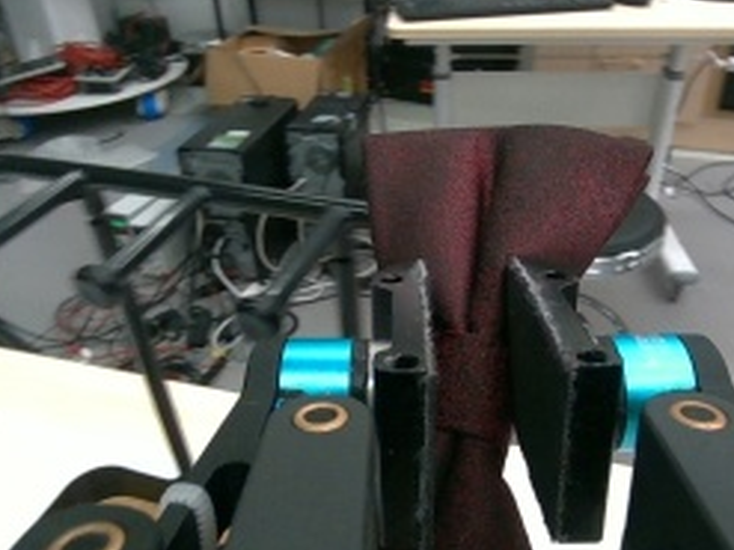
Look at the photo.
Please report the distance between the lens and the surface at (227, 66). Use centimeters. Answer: about 253.2 cm
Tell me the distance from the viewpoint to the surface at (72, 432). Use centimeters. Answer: about 37.7 cm
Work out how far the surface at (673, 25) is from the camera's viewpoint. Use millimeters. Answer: about 1157 mm
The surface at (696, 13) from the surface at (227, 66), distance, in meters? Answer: about 1.774 m
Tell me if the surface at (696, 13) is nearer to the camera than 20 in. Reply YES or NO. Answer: NO
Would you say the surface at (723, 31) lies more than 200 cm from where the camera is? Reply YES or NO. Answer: NO
